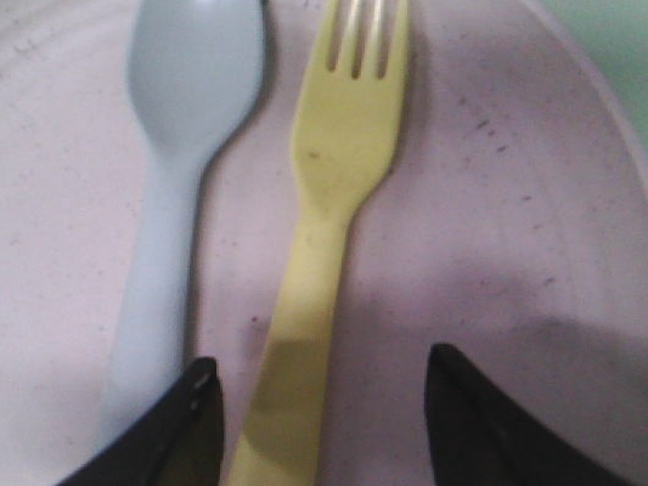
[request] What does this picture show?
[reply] A yellow fork and a pale blue spoon lie side by side on a pale, round, speckled surface that looks like a plate, with dark gripper fingers at the bottom edge.
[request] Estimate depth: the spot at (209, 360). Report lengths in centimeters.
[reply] 11.2 cm.
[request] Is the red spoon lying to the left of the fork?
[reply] There is a spoon to the left of the fork, but it is pale blue, not red.
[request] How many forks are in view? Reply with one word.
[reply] One
